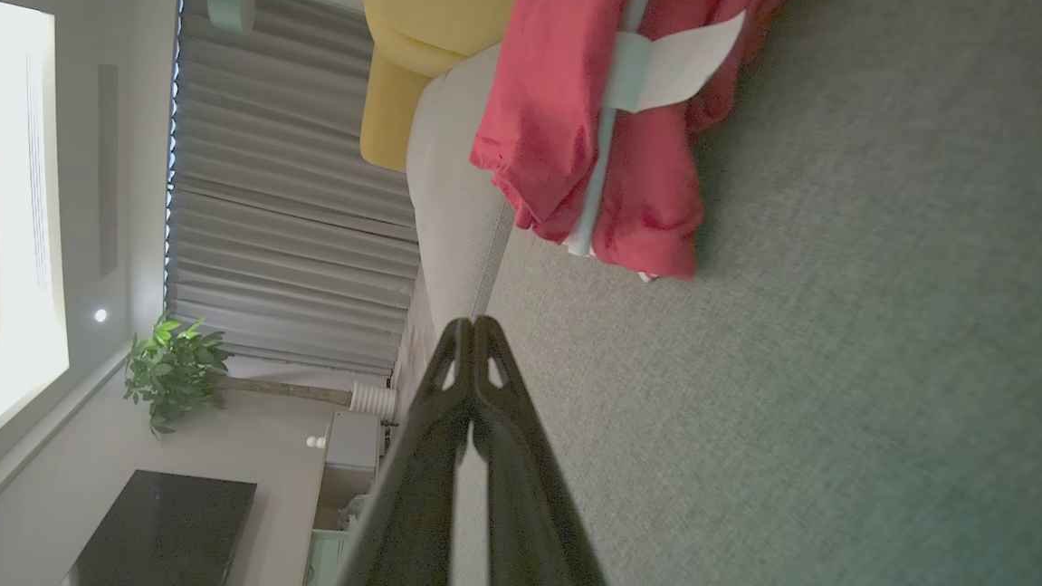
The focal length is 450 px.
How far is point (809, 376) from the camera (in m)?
0.118
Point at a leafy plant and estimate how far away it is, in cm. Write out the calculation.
Pixel: (175, 360)
Endpoints: (126, 392), (219, 347)
Apparent span = sqrt((219 - 126)^2 + (392 - 347)^2) = 103 px
Real span: about 74.4 cm
Distance from the camera = focal length * real span / apparent span = 450 * 74.4 / 103 = 325.0 cm
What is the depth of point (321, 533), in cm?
228.1
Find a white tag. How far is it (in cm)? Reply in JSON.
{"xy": [666, 66], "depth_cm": 14.3}
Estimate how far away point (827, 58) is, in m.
0.127
